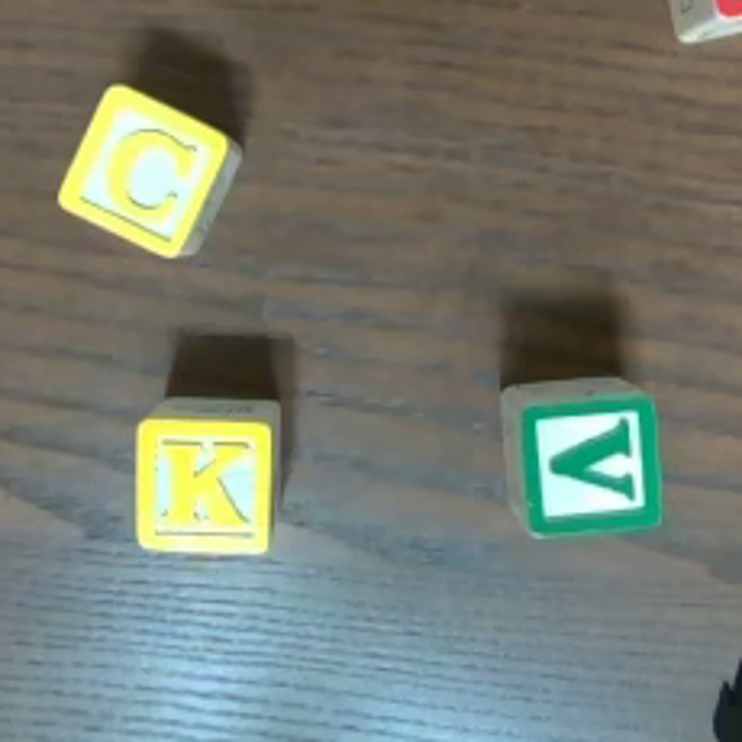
From which side should air be blown at the yellow cube at (150,172) to move it away from the photo's middle, right or left?
right

If the yellow cube at (150,172) were shoved to the left across the picture, would it head toward the middle or the edge?
the edge

